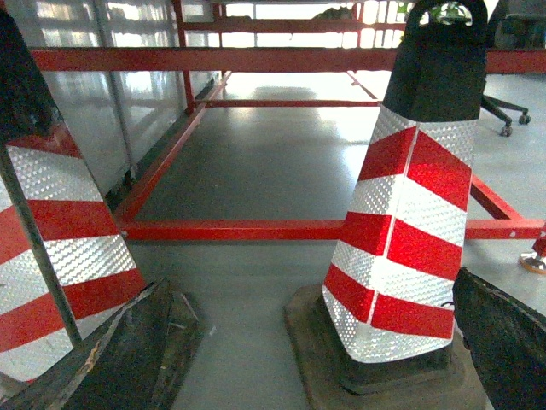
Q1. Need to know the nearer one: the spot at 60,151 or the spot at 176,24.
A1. The spot at 60,151

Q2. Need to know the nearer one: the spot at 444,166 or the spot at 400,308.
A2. The spot at 444,166

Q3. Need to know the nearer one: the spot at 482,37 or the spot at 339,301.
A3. The spot at 482,37

